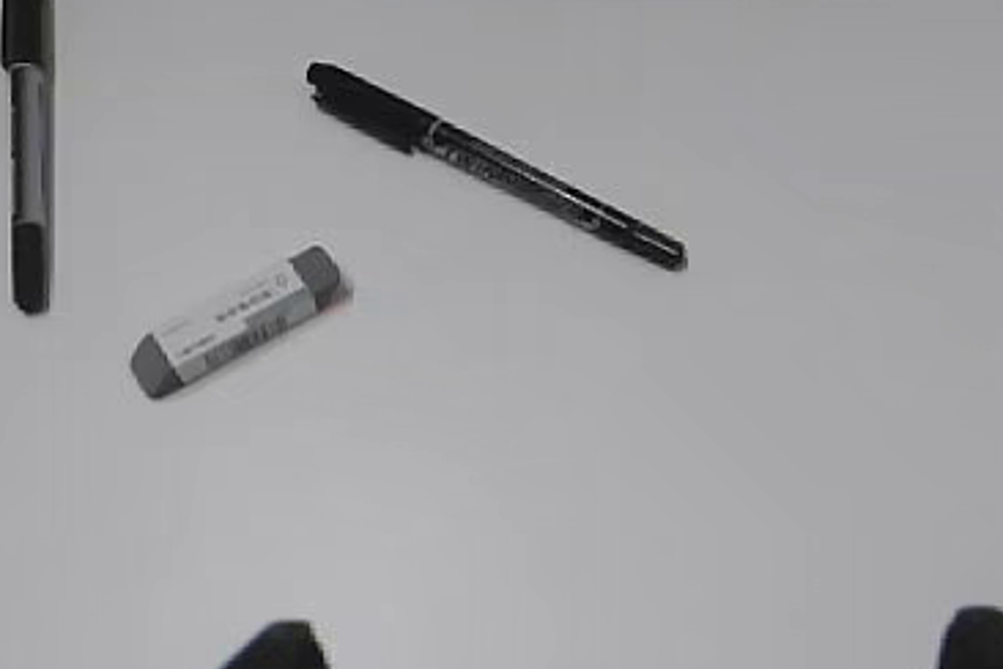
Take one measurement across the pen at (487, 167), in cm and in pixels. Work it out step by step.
True size ≈ 13.8 cm
Edges: (308, 78), (686, 267)
Size in pixels = sqrt((686 - 308)^2 + (267 - 78)^2) = 423 px
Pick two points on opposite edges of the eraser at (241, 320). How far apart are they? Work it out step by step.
True size ≈ 6.6 cm
Edges: (135, 379), (339, 267)
Size in pixels = sqrt((339 - 135)^2 + (379 - 267)^2) = 233 px
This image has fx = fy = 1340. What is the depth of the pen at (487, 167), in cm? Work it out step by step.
Distance from the camera = focal length * true size / size in pixels = 1340 * 13.8 / 423 = 43.7 cm
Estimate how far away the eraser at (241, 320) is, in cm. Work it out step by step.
Distance from the camera = focal length * true size / size in pixels = 1340 * 6.6 / 233 = 38.0 cm
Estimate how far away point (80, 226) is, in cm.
41.5
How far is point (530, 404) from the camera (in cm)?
38.6
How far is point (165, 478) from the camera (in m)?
0.38
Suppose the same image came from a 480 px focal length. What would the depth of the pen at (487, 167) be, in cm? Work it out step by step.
Distance from the camera = focal length * true size / size in pixels = 480 * 13.8 / 423 = 15.7 cm
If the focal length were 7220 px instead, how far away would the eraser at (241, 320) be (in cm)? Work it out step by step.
Distance from the camera = focal length * true size / size in pixels = 7220 * 6.6 / 233 = 204.5 cm
